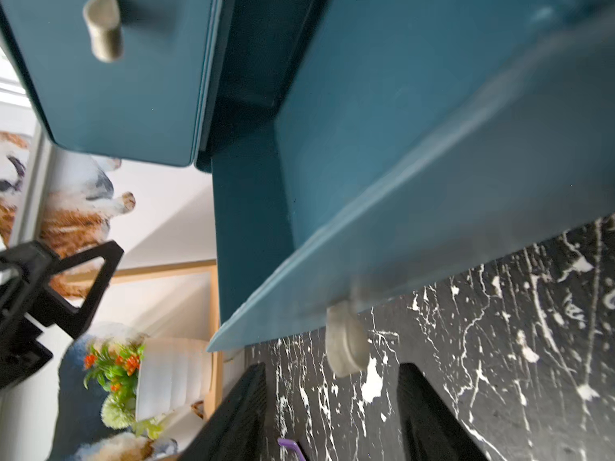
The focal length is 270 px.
> how far do I still have to push forward to be even with the lowest drawer handle at (x=101, y=9)
0.052 metres
> Would lining up on the lowest drawer handle at (x=101, y=9) mean heading right? (yes/no)
No
> Quick one: in the hand's frame, is the lowest drawer handle at (x=101, y=9) up or down from the tool line, and how far?
0.108 metres up
